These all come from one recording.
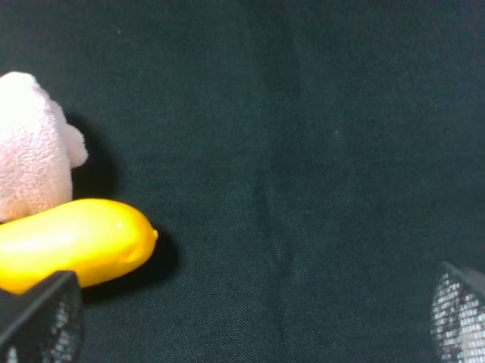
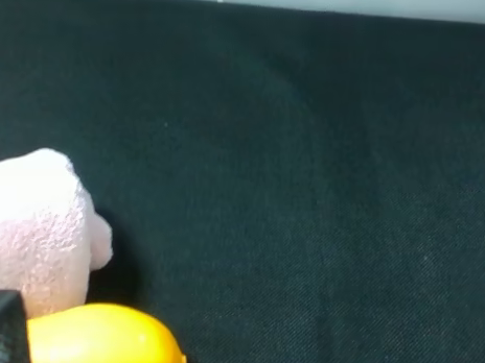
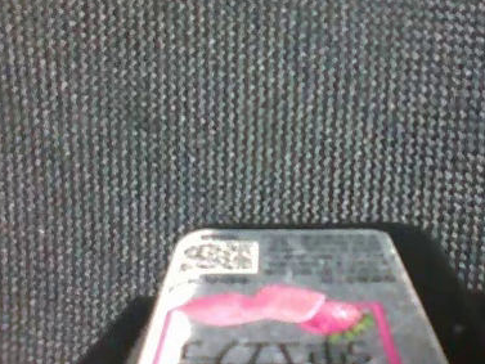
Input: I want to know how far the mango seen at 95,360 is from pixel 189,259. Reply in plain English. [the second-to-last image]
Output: Just about 0.120 m.
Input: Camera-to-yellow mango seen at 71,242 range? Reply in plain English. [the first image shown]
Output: Maybe 0.312 m.
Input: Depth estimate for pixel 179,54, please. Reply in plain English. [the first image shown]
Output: Close to 0.450 m.
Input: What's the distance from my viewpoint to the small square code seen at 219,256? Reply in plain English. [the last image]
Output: Around 0.105 m.
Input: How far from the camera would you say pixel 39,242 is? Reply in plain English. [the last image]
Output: I'd estimate 0.154 m.
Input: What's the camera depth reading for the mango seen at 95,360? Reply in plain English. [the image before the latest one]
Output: 0.338 m or so.
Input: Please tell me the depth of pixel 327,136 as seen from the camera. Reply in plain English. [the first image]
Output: About 0.429 m.
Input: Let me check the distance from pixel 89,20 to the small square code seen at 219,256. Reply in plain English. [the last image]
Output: Approximately 0.060 m.
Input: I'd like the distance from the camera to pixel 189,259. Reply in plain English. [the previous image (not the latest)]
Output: Depth: 0.445 m.
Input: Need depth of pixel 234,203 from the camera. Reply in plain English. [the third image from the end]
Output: About 0.391 m.
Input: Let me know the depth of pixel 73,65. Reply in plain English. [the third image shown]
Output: 0.145 m.
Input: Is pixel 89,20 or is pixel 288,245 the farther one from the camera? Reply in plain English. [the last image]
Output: It would be pixel 89,20.
